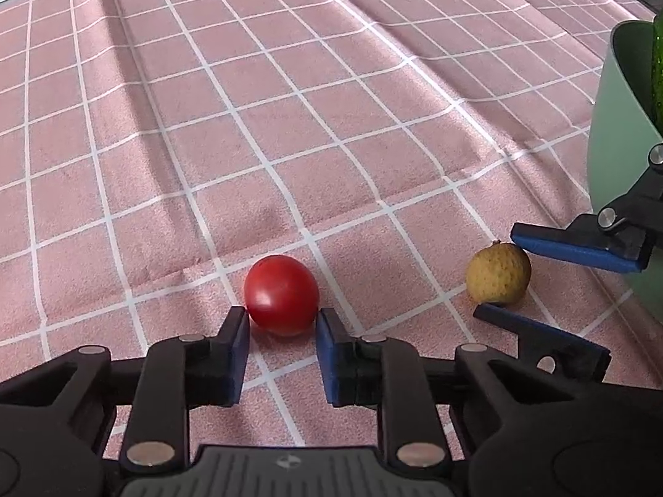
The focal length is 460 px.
Toward the pink checked cloth at (81, 164): must the red tomato at (279, 287) shift left or right in the frame? Left
Looking at the gripper camera image, is the red tomato at (279, 287) wider than 4 cm? Reply YES or NO. NO
To get the yellow-green round fruit at (499, 273) to the pink checked cloth at (81, 164), which way does it have to go in the frame: down or up? Up
Which way must the yellow-green round fruit at (499, 273) move to reach the pink checked cloth at (81, 164), left or right? Left
